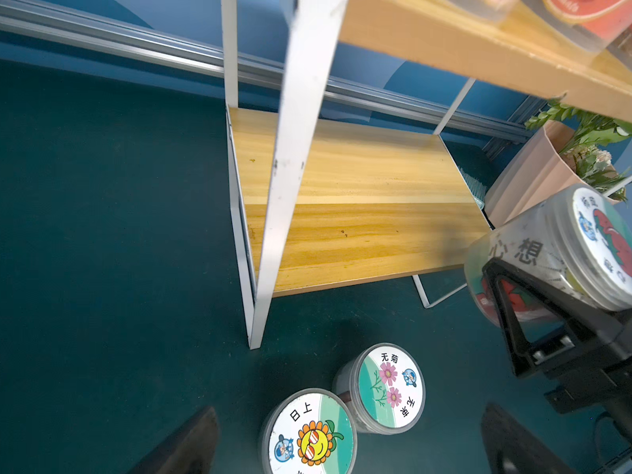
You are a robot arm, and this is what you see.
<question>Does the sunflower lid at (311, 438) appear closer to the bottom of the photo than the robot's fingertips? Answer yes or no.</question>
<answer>yes</answer>
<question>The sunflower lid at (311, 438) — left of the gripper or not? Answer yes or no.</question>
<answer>yes</answer>
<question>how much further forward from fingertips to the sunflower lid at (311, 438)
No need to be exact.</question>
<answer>7 cm</answer>
